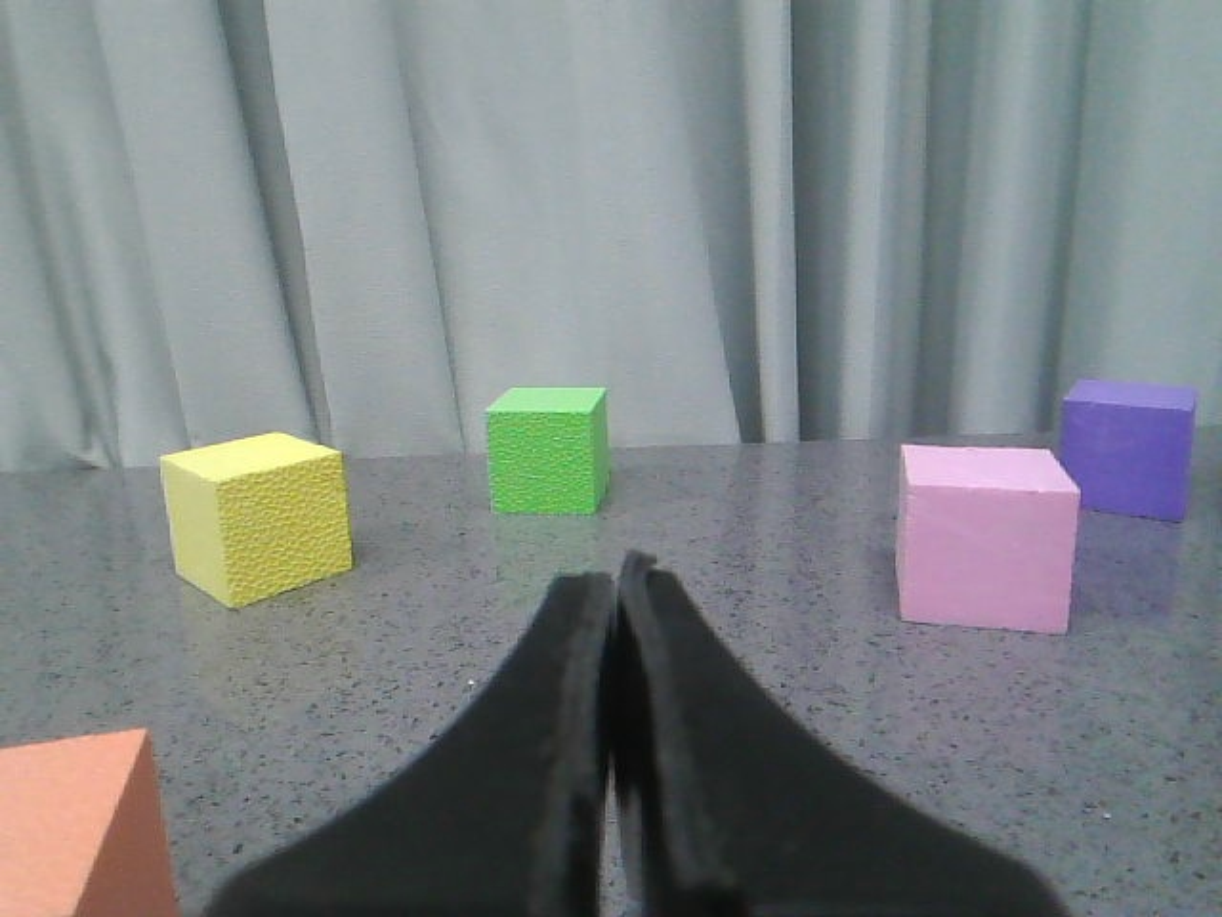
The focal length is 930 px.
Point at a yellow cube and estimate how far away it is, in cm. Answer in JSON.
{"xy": [254, 516], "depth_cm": 41.7}
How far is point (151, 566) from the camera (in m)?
0.472
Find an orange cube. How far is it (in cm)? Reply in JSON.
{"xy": [79, 830], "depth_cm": 18.0}
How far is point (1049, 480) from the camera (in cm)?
37.1
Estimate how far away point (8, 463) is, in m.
0.652
